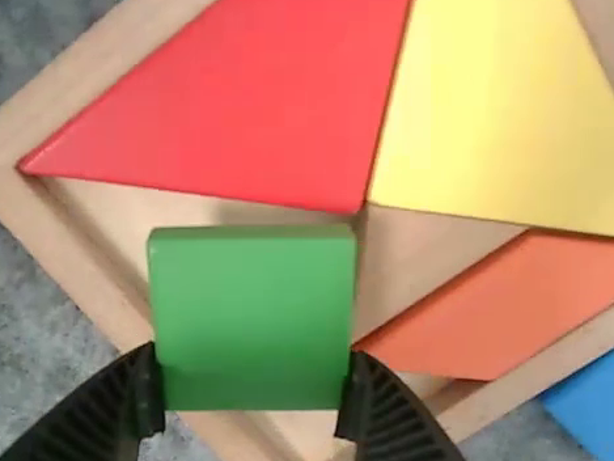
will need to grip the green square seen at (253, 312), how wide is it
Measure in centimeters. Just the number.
3.8

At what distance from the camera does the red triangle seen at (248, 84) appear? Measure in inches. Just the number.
4.5

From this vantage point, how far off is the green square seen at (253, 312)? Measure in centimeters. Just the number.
11.1

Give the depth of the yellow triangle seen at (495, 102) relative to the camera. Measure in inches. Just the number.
4.5

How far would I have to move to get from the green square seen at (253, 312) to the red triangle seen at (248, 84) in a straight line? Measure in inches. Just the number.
1.7

